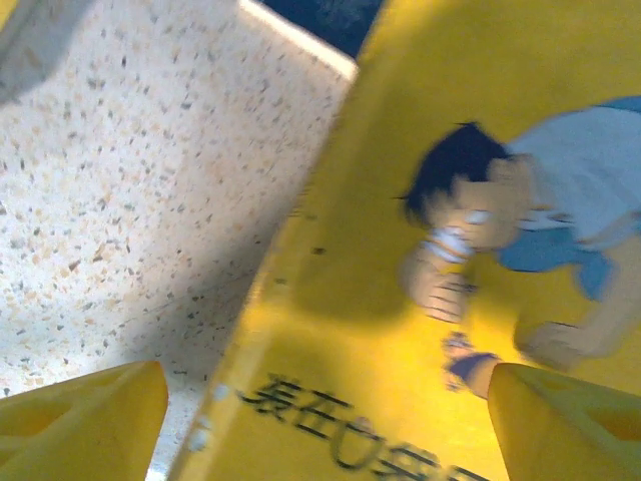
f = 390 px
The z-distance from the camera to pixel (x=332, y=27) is 19.5 cm.
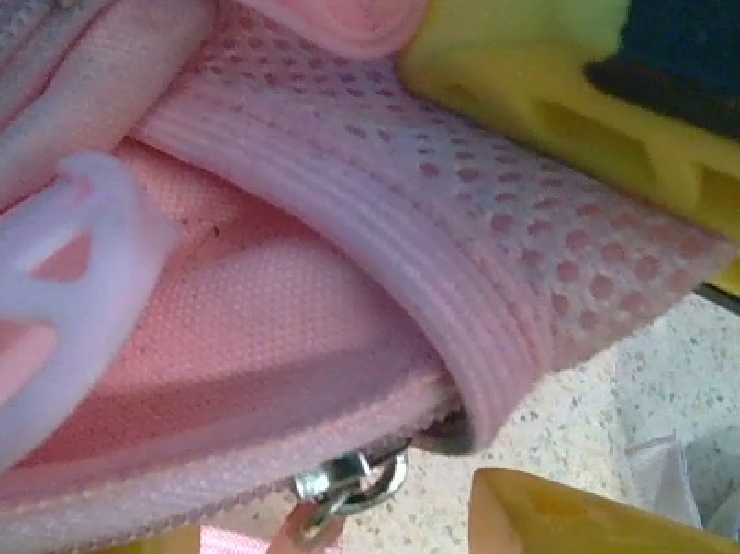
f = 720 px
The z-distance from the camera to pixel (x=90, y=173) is 6.3 cm.
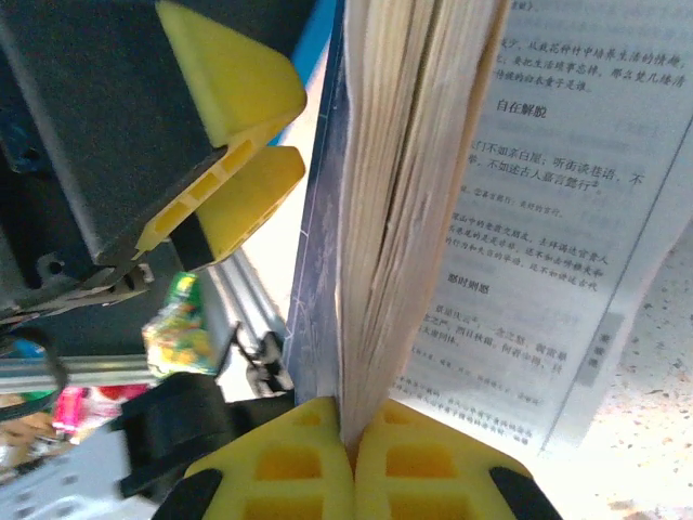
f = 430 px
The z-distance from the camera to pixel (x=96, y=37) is 8.9 cm.
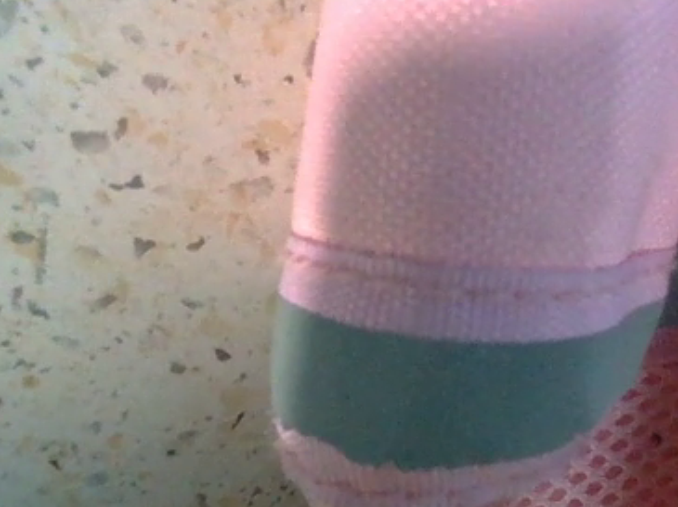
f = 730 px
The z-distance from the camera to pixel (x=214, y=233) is 9.0 cm.
